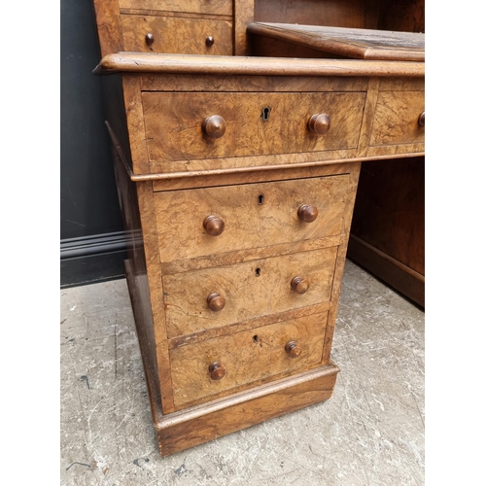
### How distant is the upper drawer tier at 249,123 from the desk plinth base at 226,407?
23.4 inches or so.

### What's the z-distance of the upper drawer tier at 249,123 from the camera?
The upper drawer tier at 249,123 sits about 33.8 inches away.

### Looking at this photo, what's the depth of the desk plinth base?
Estimated at 43.4 inches.

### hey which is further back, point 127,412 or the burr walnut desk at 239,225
That would be point 127,412.

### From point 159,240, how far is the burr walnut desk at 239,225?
Around 5.8 inches.

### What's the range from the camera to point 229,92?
Depth: 32.6 inches.

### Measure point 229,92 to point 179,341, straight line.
Roughly 18.6 inches.

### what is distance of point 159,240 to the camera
35.4 inches from the camera.

